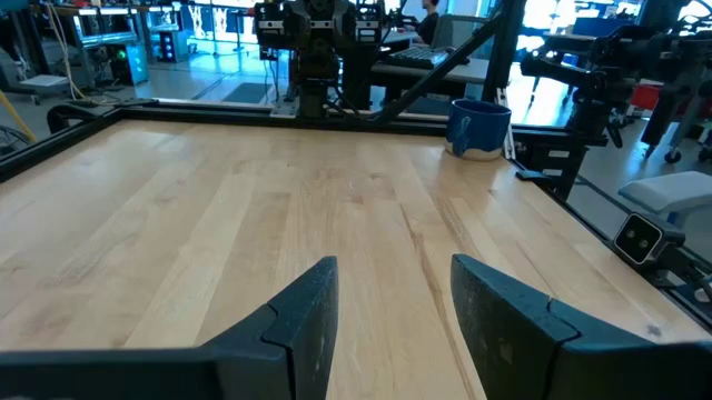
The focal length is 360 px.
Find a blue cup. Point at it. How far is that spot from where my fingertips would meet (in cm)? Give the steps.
Where the fingertips would meet: pixel (392, 267), depth ≈ 11.0 cm
Blue cup: pixel (478, 123), depth ≈ 59.8 cm
Ahead = object depth - fingertip depth = 59.8 - 11.0 = 48.8 cm
Right of the fingertips ≈ 18.9 cm
Down from the fingertips ≈ -15.3 cm
Total distance = √(ahead² + right² + down²) = √(48.8² + 18.9² + (-15.3)²) = 54.5 cm
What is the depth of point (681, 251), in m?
0.339
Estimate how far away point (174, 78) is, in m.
3.759
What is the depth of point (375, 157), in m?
0.611
